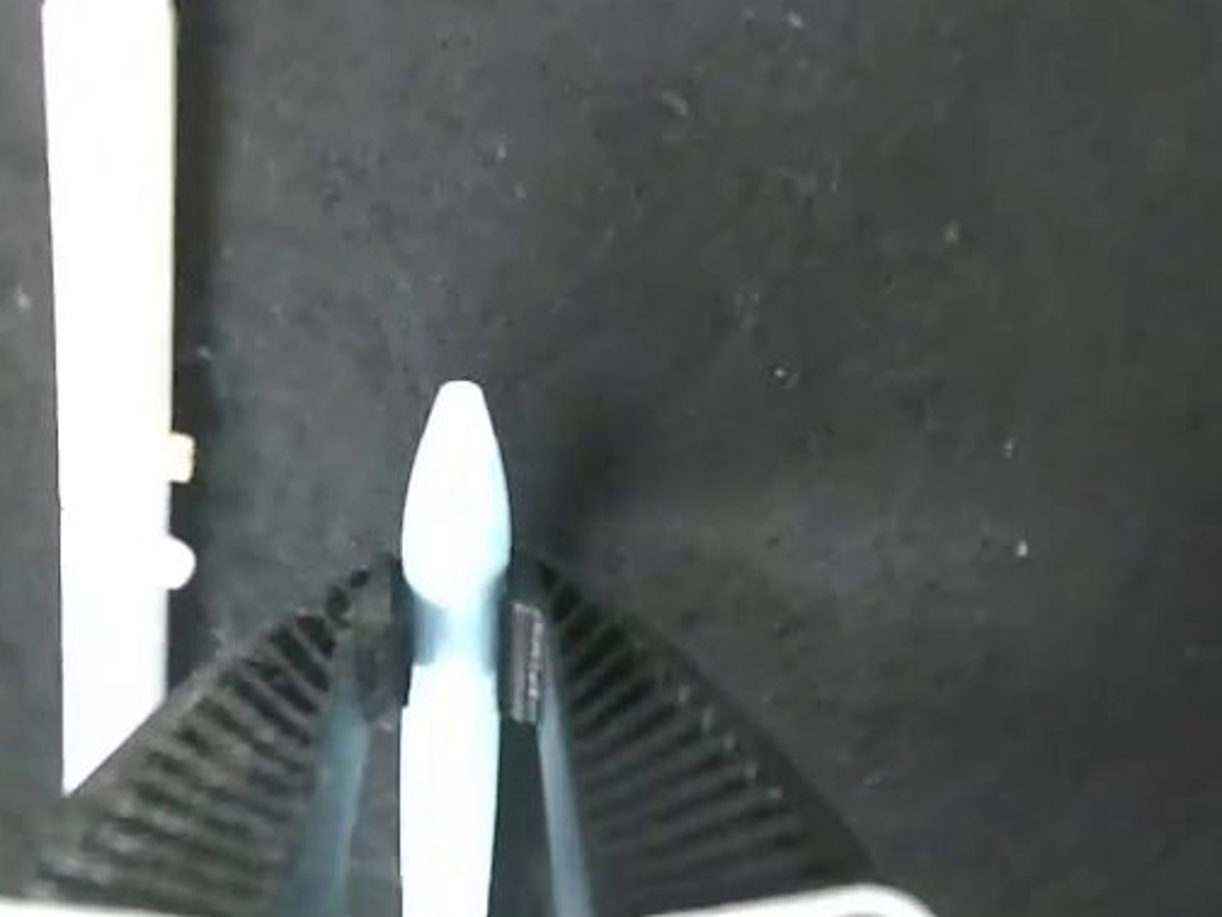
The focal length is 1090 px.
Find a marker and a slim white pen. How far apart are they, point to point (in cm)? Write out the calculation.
Marker: at (459, 498), depth: about 12.8 cm
Slim white pen: at (107, 18), depth: about 11.8 cm
Difference across the image: about 6.4 cm
Depth difference = 12.8 - 11.8 = 1.0 cm
Straight-line distance = sqrt(difference across the image^2 + depth difference^2) = sqrt(6.4^2 + 1.0^2) = 6.5 cm
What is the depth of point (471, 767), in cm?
13.6
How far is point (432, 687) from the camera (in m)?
0.133
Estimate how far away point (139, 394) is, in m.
0.132
